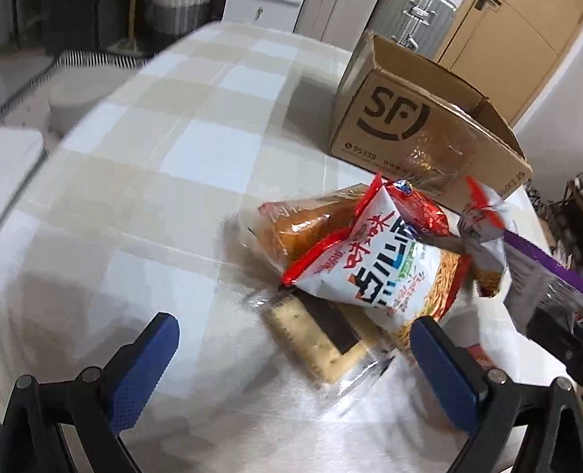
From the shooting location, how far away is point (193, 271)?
19.4 cm

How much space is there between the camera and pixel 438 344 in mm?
82

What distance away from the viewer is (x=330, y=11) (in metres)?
1.071

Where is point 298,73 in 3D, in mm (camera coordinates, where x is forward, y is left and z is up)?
(412, -11, 275)

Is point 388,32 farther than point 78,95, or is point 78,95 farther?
point 388,32

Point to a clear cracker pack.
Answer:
(321, 336)

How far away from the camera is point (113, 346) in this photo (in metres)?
0.148

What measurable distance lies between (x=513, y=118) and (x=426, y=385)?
317.8 centimetres

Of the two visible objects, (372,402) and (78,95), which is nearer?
(372,402)

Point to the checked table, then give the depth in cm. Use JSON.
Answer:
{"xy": [158, 206], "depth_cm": 21.4}

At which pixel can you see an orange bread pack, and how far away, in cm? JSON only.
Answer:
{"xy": [293, 228], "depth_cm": 18.7}

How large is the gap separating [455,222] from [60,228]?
43.0 centimetres

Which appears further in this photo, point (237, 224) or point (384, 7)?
point (384, 7)

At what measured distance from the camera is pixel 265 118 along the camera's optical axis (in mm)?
314

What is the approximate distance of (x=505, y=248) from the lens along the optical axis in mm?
166

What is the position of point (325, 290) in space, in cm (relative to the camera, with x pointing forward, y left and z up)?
(15.9, -2.0, -3.1)

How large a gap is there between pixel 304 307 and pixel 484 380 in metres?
0.142

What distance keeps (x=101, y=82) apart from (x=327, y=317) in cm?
117.3

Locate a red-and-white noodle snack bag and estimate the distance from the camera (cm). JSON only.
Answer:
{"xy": [384, 269], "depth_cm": 15.5}

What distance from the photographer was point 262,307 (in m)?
0.196

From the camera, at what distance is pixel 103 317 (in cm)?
15.5
